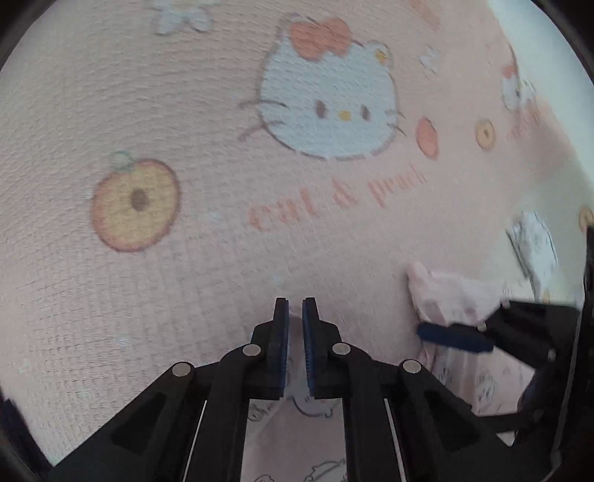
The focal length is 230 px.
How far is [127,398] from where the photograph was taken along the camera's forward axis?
84 millimetres
